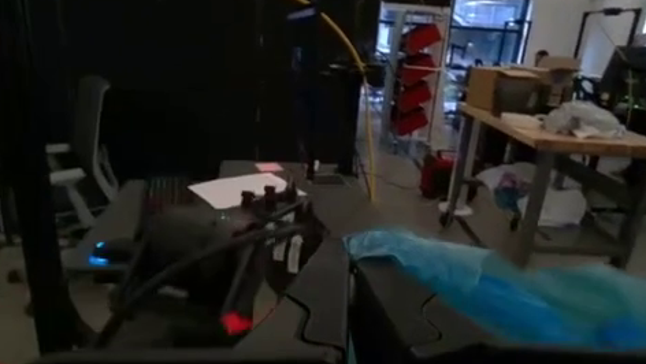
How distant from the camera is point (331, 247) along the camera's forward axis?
99 millimetres

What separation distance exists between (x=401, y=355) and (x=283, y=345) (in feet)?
0.053

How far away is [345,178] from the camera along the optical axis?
48.82 inches

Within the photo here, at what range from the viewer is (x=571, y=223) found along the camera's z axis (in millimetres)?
2108

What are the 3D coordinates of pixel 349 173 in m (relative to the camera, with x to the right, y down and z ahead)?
(0.075, -0.025, 1.243)

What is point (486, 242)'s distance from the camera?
254.7 cm

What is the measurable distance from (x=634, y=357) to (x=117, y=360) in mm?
41

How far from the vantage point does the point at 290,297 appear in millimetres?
74

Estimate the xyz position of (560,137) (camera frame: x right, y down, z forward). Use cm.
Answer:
(93.0, -17.4, 174.8)

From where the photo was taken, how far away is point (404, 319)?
0.066 m

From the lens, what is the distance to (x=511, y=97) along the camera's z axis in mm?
2112

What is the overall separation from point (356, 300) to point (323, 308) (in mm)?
18

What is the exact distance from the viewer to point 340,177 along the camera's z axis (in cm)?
123.4

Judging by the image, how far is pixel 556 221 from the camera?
209.9 cm

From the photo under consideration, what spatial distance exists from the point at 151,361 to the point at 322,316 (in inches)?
1.39

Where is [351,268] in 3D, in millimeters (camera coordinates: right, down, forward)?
(6, 17, 87)
